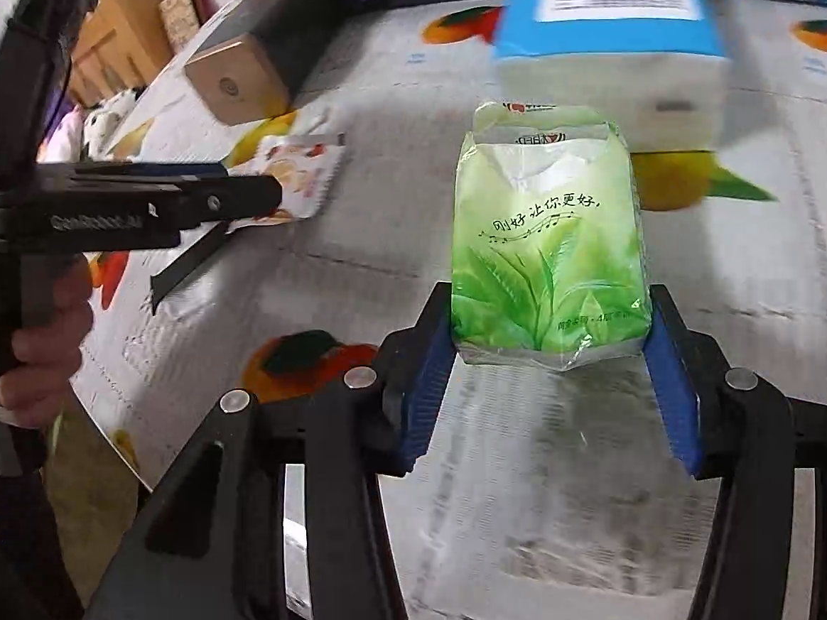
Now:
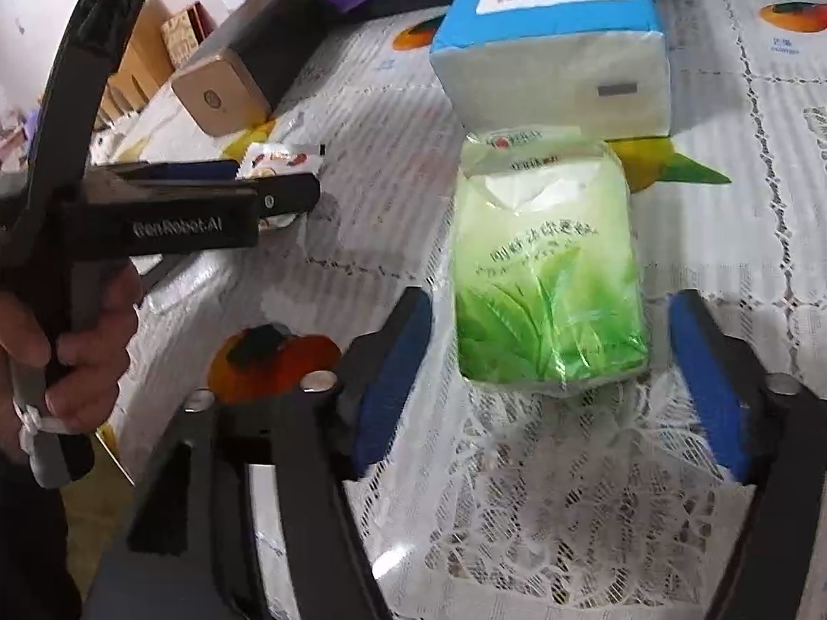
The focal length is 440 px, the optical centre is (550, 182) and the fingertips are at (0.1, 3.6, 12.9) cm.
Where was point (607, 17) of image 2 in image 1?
[672, 37]
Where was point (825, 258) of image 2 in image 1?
out of view
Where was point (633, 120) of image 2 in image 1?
[683, 135]
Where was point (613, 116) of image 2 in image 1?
[665, 131]
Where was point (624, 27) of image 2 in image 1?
[689, 49]
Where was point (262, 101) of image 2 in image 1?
[282, 91]
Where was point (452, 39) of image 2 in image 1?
[513, 47]
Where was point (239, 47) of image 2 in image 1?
[260, 33]
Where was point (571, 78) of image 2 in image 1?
[632, 94]
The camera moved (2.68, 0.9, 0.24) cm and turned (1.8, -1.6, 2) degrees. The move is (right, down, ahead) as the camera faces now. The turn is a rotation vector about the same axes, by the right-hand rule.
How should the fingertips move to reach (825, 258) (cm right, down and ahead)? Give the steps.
In image 1: out of view, so can't triangulate
Depth ≈ 13.0 cm
Right of the camera ≈ 9.6 cm
Down from the camera ≈ 2.6 cm
Offset = (right, down, depth) − fingertips = (9.6, 2.6, 13.0) − (0.1, 3.6, 12.9) = (9.5, -1.0, 0.1) cm
Between the fingers? no
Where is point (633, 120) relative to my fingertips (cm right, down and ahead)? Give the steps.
In image 1: (683, 135)
Lens distortion: small
With the camera's turn undone = (683, 135) rotated by (-1.8, 1.6, -2) degrees = (695, 144)
Disparity in x = 695 − 633 = 62 px
Pixels from centre = 695 − 550 = 145 px
Depth = (focal length × move right − pixels from centre × move ahead) ÷ disparity = (440 × 2.68 − 145 × 0.24) ÷ 62 = (1179.2 − 34.8) ÷ 62 = 1144.4 ÷ 62 = 18.5 cm
Right of the camera = (x − centre x) × depth ÷ focal length = (633 − 550) × 18.5 ÷ 440 = 3.5 cm
Down from the camera = (y − centre y) × depth ÷ focal length = (120 − 182) × 18.5 ÷ 440 = -2.6 cm
Offset = (right, down, depth) − fingertips = (3.5, -2.6, 18.5) − (0.1, 3.6, 12.9) = (3.4, -6.2, 5.6) cm
Between the fingers? no
